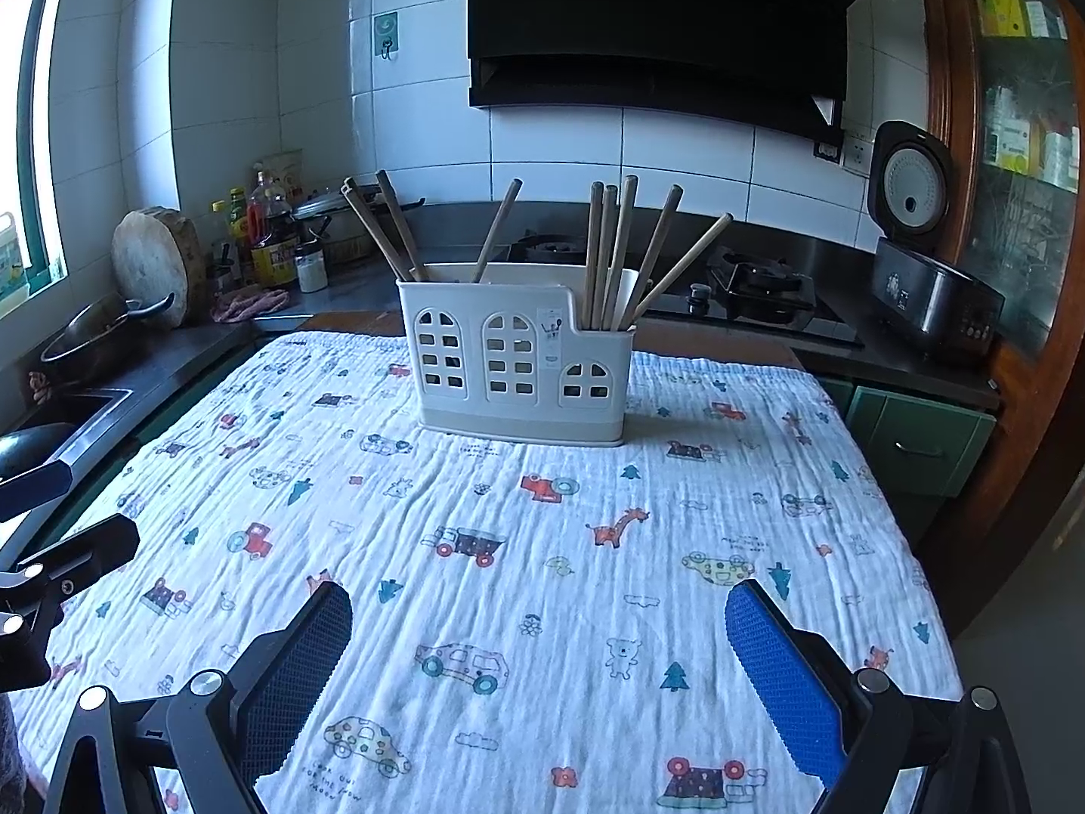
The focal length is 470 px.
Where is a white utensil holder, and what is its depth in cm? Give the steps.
Location: (500, 358)
Opposite edges: (410, 349), (630, 357)
Apparent size = sqrt((630 - 410)^2 + (357 - 349)^2) = 220 px
Physical size: about 18.5 cm
Distance = focal length * physical size / apparent size = 470 * 18.5 / 220 = 39.5 cm
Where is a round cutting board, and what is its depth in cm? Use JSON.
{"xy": [165, 229], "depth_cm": 61.8}
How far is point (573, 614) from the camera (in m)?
0.268
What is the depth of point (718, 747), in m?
0.194
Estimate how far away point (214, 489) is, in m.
0.357
